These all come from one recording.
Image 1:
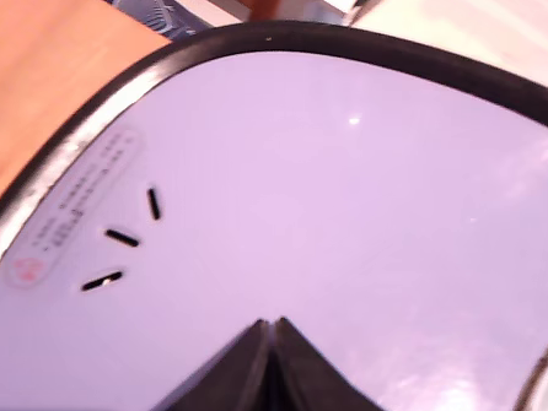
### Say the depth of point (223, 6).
111.2 cm

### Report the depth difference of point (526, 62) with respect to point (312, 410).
78.2 cm

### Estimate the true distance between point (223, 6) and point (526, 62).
57.2 cm

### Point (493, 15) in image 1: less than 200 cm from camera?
yes

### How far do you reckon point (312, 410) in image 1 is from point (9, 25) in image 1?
40.7 cm

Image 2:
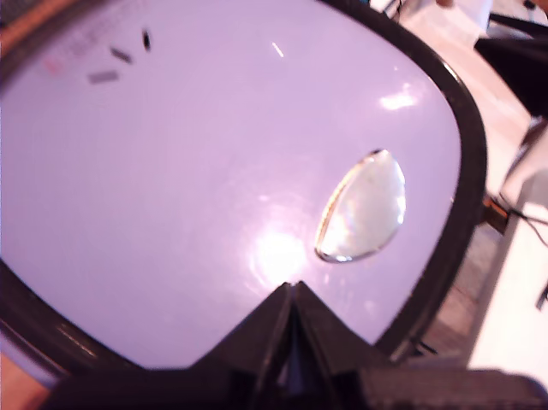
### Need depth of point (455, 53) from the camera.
89.6 cm

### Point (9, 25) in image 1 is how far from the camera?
40.2 cm

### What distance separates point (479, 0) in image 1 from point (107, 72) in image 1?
69.1 cm

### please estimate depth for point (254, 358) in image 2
8.3 cm

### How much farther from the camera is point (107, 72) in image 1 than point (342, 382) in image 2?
34.4 cm

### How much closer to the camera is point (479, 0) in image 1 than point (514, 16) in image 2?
69.4 cm

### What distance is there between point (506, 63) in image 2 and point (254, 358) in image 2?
36.5 cm

